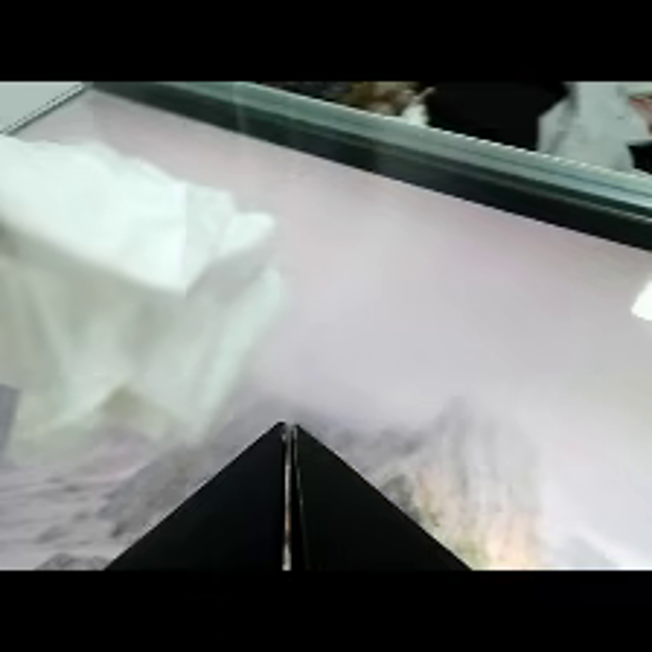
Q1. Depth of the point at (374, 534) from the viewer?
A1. roughly 13.8 cm

